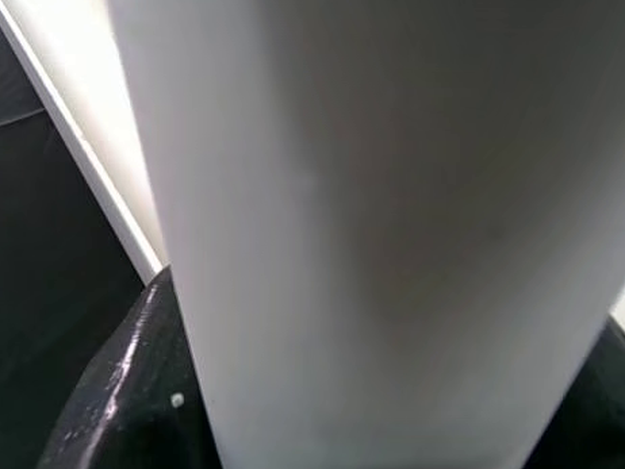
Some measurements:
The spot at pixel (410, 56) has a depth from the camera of 4.2 centimeters.
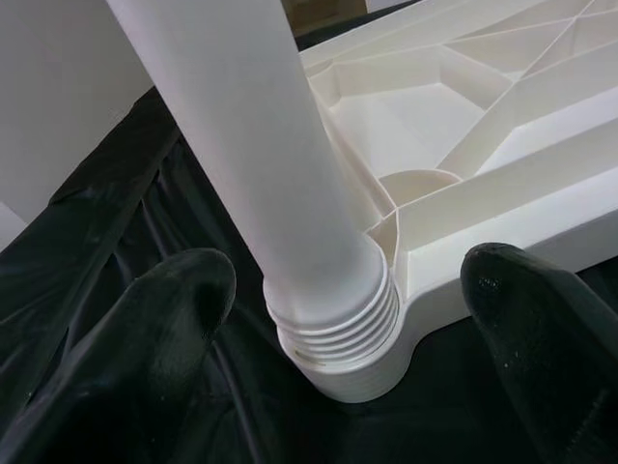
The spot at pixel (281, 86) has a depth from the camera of 8.6 centimeters.
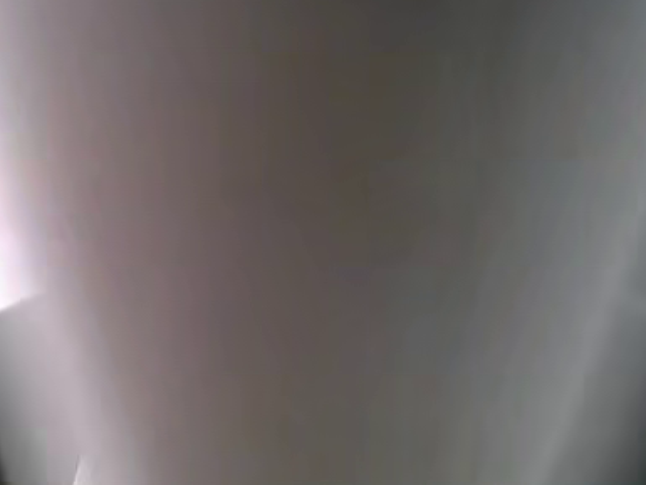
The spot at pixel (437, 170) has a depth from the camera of 6.9 centimeters.
